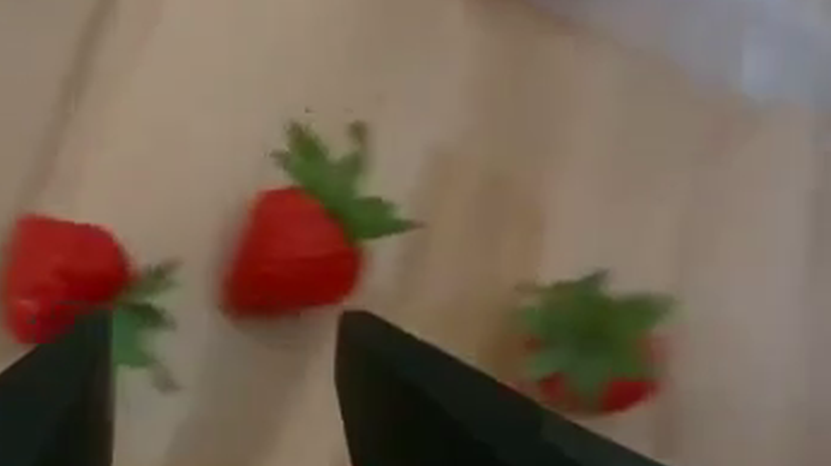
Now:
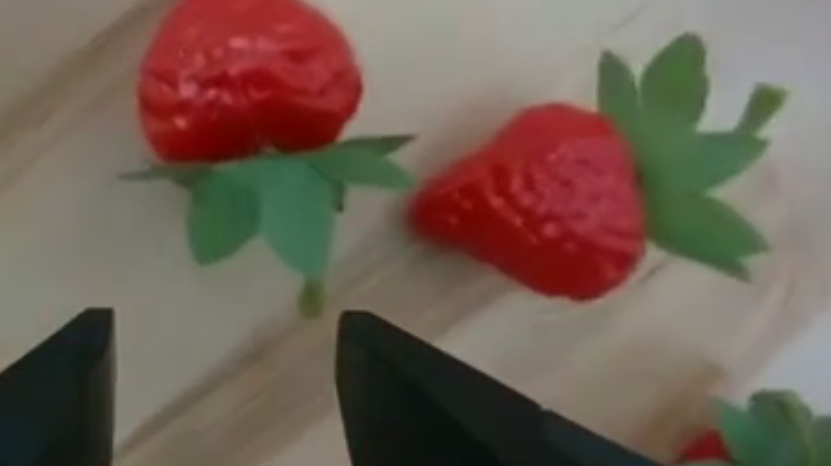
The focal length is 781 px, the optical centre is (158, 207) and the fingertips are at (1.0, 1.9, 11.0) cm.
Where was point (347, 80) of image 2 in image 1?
[116, 253]
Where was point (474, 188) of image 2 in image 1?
[251, 263]
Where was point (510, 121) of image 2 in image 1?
[247, 210]
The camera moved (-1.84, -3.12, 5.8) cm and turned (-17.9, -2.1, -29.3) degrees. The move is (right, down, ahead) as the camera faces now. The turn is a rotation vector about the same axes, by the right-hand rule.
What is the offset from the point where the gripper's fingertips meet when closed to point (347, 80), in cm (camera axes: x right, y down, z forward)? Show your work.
Match in image 1: (116, 253)
Lens distortion: small
Without the rotation = (116, 253) rotated by (17.9, 2.1, 29.3) degrees = (188, -5)
Shift in x = 188 - 347 = -159 px
Pixels from centre = 188 - 158 = 30 px
Depth = (focal length × move right - pixels from centre × move ahead) / shift = (781 × (-1.84) - 30 × 5.8) / (-159) = (-1437.04 - 174) / (-159) = -1611.04 / (-159) = 10.1 cm
Right of the camera = (x - centre x) × depth / focal length = (347 - 158) × 10.1 / 781 = 2.4 cm
Down from the camera = (y - centre y) × depth / focal length = (80 - 207) × 10.1 / 781 = -1.6 cm
Offset = (right, down, depth) - fingertips = (2.4, -1.6, 10.1) - (1.0, 1.9, 11.0) = (1.4, -3.5, -0.9) cm
Between the fingers? no
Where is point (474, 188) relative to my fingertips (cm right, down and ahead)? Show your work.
Match in image 1: (251, 263)
Lens distortion: small
Without the rotation = (251, 263) rotated by (17.9, 2.1, 29.3) degrees = (303, 73)
Shift in x = 303 - 474 = -171 px
Pixels from centre = 303 - 158 = 145 px
Depth = (focal length × move right - pixels from centre × move ahead) / shift = (781 × (-1.84) - 145 × 5.8) / (-171) = (-1437.04 - 841) / (-171) = -2278.04 / (-171) = 13.3 cm
Right of the camera = (x - centre x) × depth / focal length = (474 - 158) × 13.3 / 781 = 5.4 cm
Down from the camera = (y - centre y) × depth / focal length = (188 - 207) × 13.3 / 781 = -0.3 cm
Offset = (right, down, depth) - fingertips = (5.4, -0.3, 13.3) - (1.0, 1.9, 11.0) = (4.4, -2.2, 2.3) cm
Between the fingers? no
